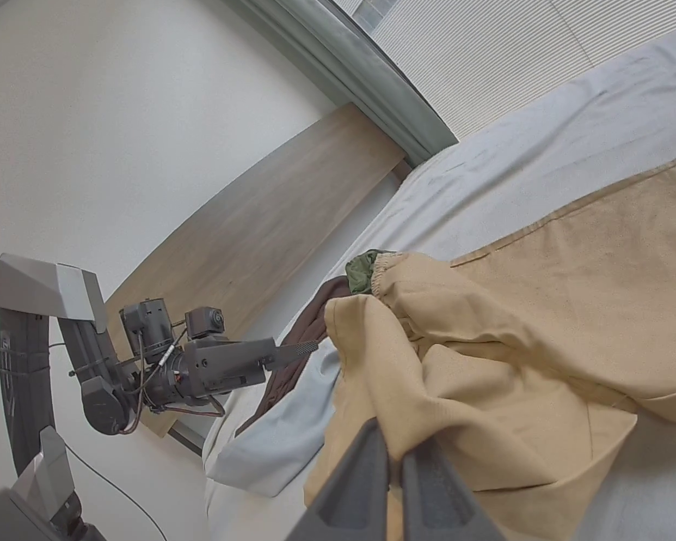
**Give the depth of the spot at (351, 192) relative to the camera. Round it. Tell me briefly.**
The spot at (351, 192) sits about 1.15 m away.

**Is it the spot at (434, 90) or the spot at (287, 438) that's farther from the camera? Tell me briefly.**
The spot at (434, 90) is deeper.

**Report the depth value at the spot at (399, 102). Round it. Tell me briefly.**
Roughly 1.09 m from the viewpoint.

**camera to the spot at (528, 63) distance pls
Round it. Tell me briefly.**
About 0.75 m from the camera.

